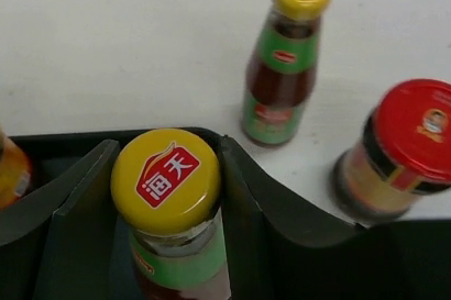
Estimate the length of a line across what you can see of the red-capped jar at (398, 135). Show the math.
Real size ≈ 5.9 cm
Edges: (379, 104), (432, 192)
Size in pixels = sqrt((432 - 379)^2 + (192 - 104)^2) = 103 px
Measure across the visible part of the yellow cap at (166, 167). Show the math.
Real size ≈ 3.1 cm
Edges: (166, 129), (166, 234)
Size in pixels = 234 - 129 = 105 px
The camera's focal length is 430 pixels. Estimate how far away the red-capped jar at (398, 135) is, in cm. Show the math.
Distance = focal length * real size / size in pixels = 430 * 5.9 / 103 = 24.6 cm
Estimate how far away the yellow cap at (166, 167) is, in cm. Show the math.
Distance = focal length * real size / size in pixels = 430 * 3.1 / 105 = 12.7 cm
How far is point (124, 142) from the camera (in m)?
0.384
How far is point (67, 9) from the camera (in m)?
0.487
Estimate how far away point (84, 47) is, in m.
0.460
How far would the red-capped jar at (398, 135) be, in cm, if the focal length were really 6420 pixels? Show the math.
Distance = focal length * real size / size in pixels = 6420 * 5.9 / 103 = 367.7 cm
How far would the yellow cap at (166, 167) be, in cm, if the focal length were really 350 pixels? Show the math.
Distance = focal length * real size / size in pixels = 350 * 3.1 / 105 = 10.3 cm
